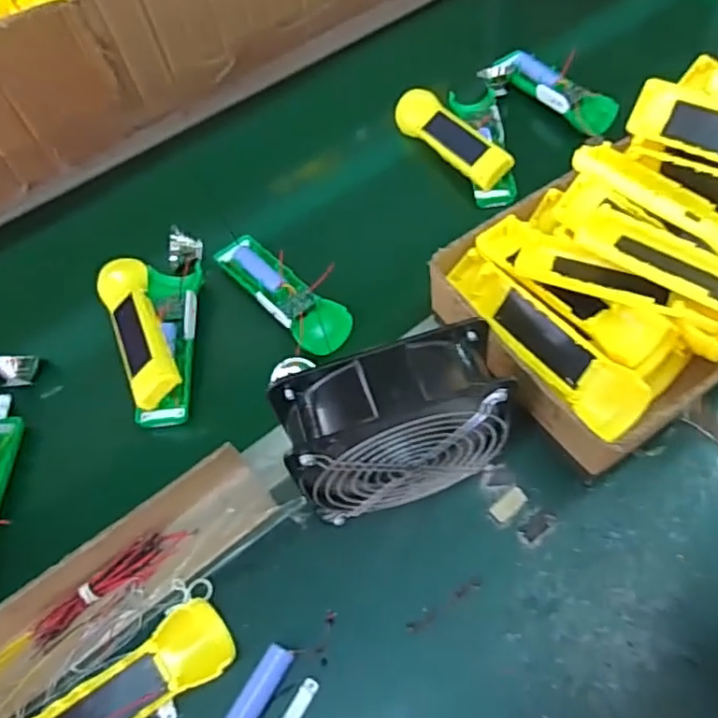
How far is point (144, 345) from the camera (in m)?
0.53
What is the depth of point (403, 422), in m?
0.40
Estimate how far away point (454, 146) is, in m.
0.65
